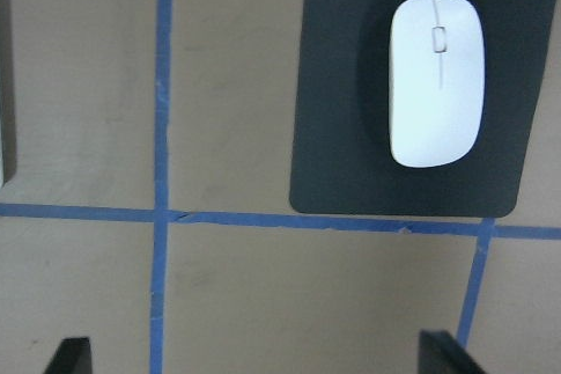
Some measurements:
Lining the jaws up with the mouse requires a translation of 0.126 m right and 0.105 m up.
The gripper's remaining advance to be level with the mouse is 0.183 m.
